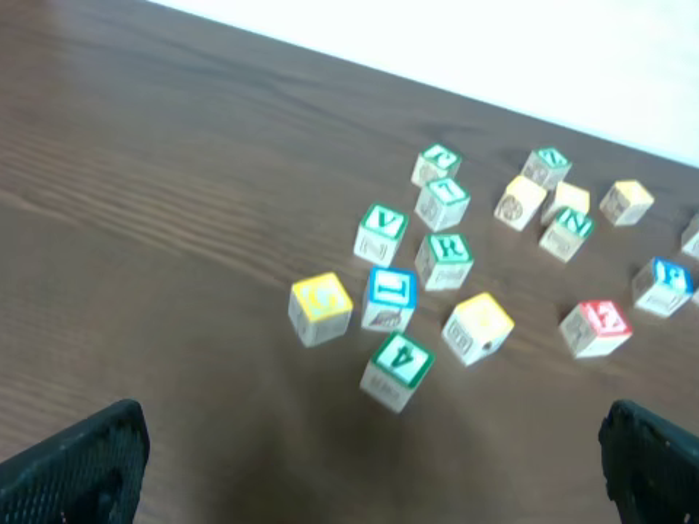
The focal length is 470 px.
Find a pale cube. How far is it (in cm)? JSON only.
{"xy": [385, 223], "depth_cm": 34.9}
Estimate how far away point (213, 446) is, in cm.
25.5
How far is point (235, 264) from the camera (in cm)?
33.8
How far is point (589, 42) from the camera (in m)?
0.497
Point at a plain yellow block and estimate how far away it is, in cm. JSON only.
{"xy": [319, 291], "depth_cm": 29.8}
